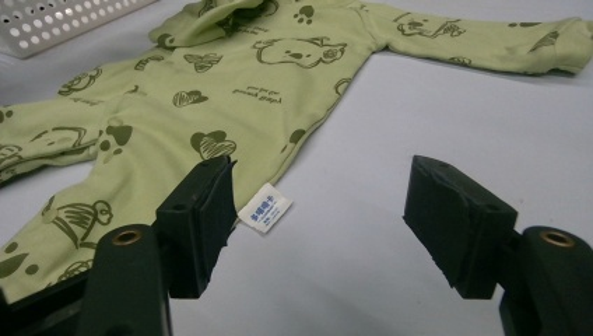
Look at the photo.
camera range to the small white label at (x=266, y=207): 0.167 metres
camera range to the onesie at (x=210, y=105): 0.247 metres
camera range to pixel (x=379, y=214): 0.159 metres
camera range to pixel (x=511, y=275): 0.066 metres
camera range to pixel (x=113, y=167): 0.193 metres
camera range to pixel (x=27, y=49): 0.383 metres
